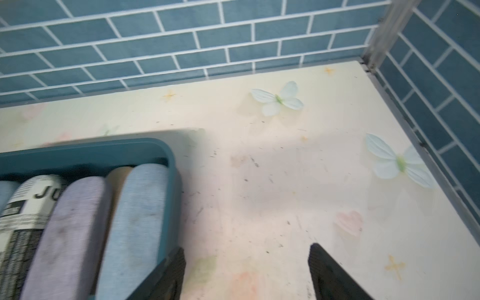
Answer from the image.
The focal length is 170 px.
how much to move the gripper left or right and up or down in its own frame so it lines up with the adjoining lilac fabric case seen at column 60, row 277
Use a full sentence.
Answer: It's 183mm to the left and 92mm down in the gripper's frame.
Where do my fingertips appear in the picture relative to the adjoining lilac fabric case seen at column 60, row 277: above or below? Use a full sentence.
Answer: The fingertips appear above the adjoining lilac fabric case seen at column 60, row 277 in the picture.
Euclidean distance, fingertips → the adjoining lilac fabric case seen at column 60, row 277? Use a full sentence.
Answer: Distance from the claw tips to the adjoining lilac fabric case seen at column 60, row 277 is estimated at 208mm.
